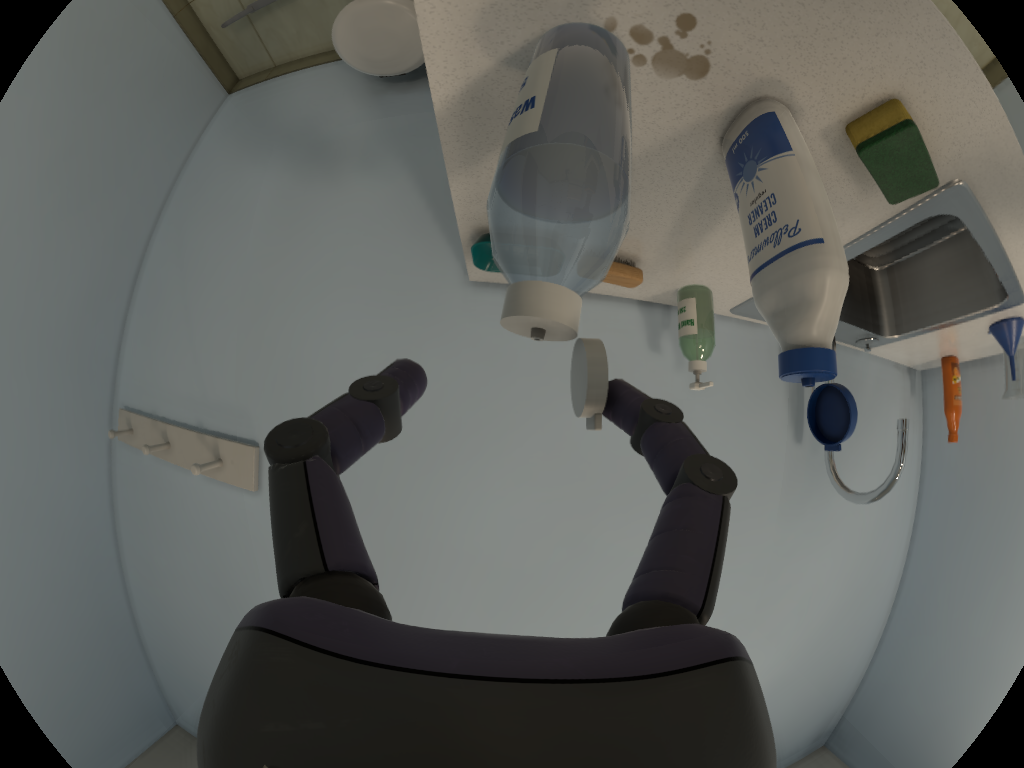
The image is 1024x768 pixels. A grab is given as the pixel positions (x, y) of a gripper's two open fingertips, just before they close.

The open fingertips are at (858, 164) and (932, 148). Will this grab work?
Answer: Yes

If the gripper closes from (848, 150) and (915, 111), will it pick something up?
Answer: Yes

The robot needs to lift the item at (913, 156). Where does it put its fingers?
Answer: [[857, 165], [926, 131]]

